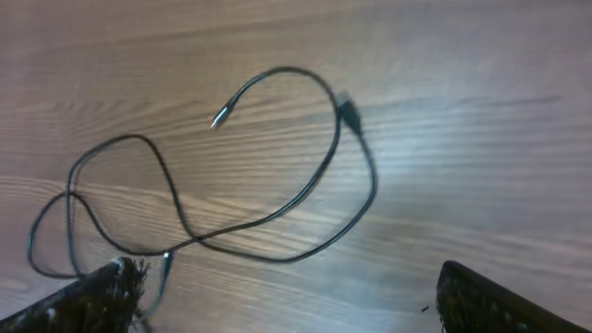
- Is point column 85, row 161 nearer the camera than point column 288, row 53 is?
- nope
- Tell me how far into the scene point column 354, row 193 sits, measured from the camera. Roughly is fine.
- 0.31 m
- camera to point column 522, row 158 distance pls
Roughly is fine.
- 0.26 m
